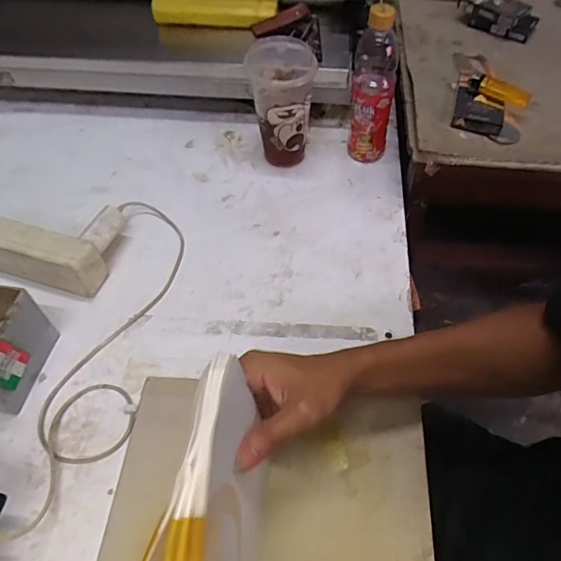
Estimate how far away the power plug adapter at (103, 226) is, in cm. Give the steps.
Edge pixels: (121, 207), (90, 242)
Actual size ≈ 5.5 cm
Size in pixels = sqrt((121 - 90)^2 + (242 - 207)^2) = 47 px
Focal length ≈ 470 px
Depth = focal length * actual size / size in pixels = 470 * 5.5 / 47 = 55.0 cm
